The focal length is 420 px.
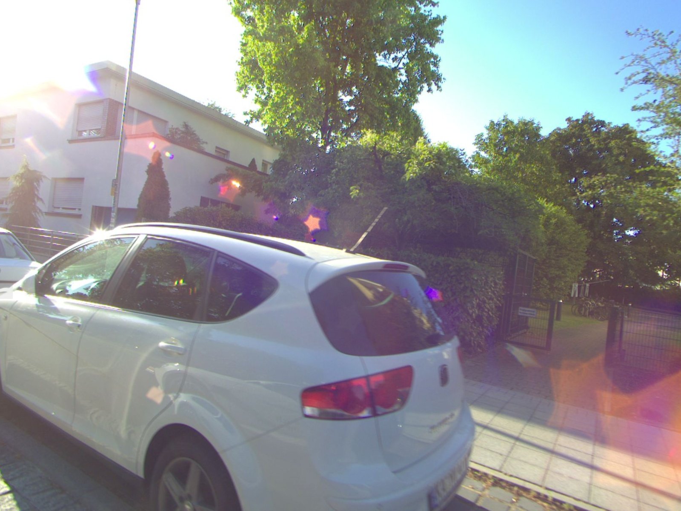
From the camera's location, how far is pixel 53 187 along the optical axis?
63.5 feet

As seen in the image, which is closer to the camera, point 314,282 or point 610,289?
point 314,282

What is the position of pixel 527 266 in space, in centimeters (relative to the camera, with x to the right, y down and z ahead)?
(474, 26, 1051)

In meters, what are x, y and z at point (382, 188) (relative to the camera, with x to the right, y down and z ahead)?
(0.77, -1.18, 7.66)

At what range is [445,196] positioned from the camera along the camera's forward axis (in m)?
7.78

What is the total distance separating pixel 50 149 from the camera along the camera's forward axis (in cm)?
1942

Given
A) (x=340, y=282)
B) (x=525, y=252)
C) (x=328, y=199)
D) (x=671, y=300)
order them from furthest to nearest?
1. (x=671, y=300)
2. (x=525, y=252)
3. (x=328, y=199)
4. (x=340, y=282)

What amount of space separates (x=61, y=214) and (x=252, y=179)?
29.0 ft

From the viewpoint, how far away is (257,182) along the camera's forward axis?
1627cm

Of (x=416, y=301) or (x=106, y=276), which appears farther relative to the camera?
(x=106, y=276)

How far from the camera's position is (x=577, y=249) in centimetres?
2255

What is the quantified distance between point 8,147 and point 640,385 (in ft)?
89.5

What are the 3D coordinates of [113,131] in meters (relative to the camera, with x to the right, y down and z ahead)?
(-9.14, -4.79, 17.31)

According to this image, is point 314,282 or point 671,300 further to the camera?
point 671,300

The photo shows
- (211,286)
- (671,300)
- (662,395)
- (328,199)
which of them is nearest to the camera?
(211,286)

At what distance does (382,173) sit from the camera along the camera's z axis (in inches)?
329

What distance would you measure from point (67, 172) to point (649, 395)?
69.4ft

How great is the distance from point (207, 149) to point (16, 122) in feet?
31.6

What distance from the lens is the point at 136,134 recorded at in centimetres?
1831

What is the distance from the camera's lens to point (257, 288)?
200 centimetres

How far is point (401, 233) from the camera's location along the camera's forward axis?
9.06 m

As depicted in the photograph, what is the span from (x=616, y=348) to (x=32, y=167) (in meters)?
24.1

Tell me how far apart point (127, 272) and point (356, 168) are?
20.6ft
